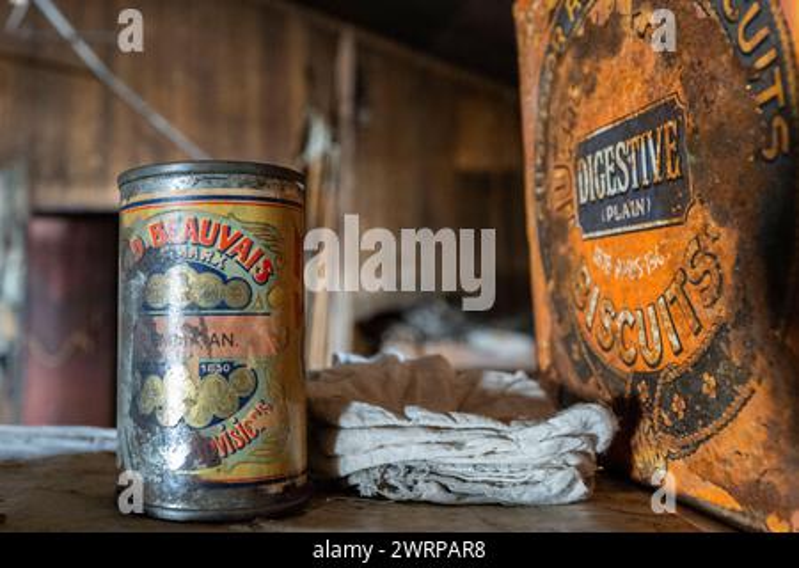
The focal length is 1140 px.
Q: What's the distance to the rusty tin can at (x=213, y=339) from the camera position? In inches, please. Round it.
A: 16 inches
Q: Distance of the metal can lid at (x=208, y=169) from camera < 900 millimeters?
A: Yes
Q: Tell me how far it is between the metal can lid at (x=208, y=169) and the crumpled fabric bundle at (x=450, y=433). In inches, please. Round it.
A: 5 inches
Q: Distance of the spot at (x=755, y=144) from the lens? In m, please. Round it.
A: 0.38 meters
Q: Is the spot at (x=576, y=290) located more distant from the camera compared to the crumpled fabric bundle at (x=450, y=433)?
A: Yes
